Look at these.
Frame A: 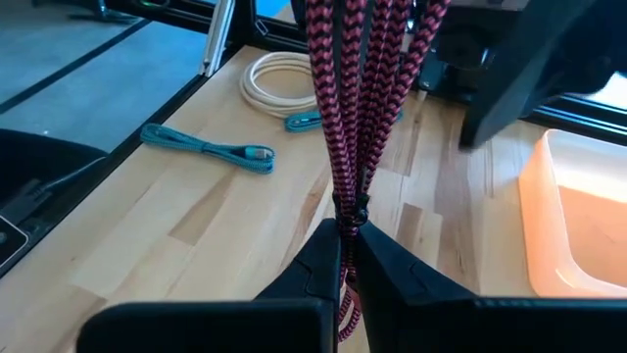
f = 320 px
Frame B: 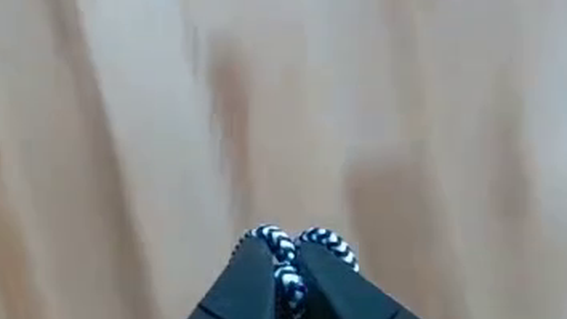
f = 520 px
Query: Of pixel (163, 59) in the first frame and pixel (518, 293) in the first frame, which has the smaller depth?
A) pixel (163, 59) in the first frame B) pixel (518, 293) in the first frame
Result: B) pixel (518, 293) in the first frame
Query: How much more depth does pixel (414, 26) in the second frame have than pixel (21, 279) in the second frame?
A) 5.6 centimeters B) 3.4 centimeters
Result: B) 3.4 centimeters
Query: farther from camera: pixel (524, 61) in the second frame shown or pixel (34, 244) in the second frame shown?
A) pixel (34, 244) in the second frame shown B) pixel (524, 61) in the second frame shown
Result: B) pixel (524, 61) in the second frame shown
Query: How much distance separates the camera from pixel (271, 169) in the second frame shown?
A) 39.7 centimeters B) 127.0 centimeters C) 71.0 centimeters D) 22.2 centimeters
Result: D) 22.2 centimeters
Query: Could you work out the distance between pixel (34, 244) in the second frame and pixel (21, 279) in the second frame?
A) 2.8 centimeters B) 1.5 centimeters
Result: B) 1.5 centimeters
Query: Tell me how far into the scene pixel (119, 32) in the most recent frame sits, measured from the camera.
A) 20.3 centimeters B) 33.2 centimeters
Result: A) 20.3 centimeters
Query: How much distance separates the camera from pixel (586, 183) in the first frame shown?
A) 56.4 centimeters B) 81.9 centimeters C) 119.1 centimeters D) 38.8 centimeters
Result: D) 38.8 centimeters
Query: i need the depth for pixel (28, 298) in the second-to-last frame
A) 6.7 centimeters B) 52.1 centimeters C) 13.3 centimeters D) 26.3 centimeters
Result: D) 26.3 centimeters
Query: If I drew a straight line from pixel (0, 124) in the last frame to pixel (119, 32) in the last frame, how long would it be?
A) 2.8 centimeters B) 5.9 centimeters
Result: B) 5.9 centimeters
